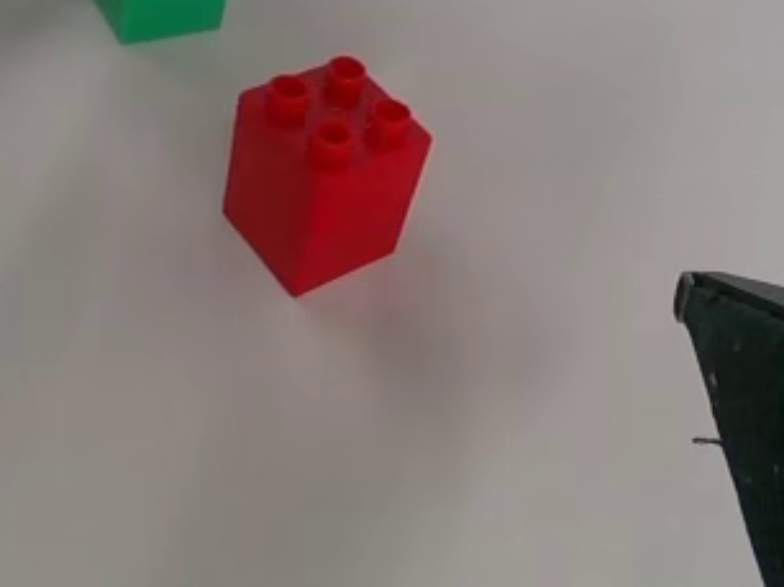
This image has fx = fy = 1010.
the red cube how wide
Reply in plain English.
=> Around 5.0 centimeters, I'd say.
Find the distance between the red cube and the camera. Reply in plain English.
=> 20.8 centimeters, roughly.
